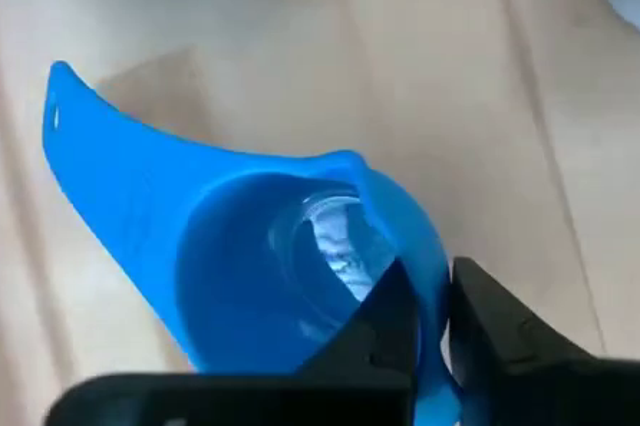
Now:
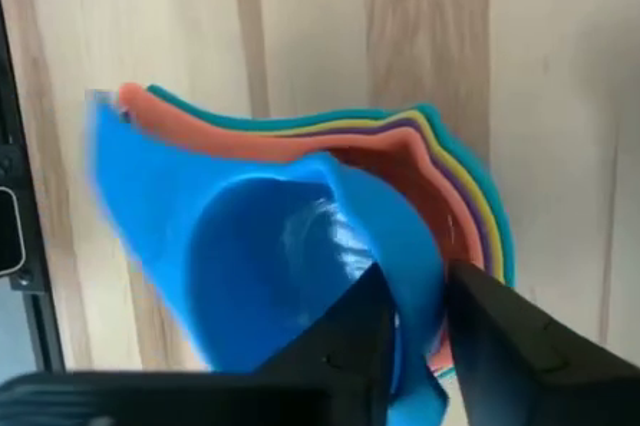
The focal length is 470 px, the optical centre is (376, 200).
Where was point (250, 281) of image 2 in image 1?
moved
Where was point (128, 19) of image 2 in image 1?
out of view
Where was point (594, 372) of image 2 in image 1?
on the gripper
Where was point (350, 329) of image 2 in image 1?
on the gripper
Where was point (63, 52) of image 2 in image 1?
out of view
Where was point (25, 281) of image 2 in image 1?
out of view
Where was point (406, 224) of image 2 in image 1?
moved
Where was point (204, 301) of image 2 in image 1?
moved
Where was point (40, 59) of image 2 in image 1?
out of view
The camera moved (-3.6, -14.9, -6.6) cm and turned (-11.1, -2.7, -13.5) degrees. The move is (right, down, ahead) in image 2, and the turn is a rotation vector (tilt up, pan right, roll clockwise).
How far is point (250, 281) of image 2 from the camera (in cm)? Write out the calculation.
Match in image 1: it moved, so can't triangulate
Estimated depth ≈ 13.0 cm
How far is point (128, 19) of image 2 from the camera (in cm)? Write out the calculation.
Match in image 1: out of view, so can't triangulate
Estimated depth ≈ 20.6 cm
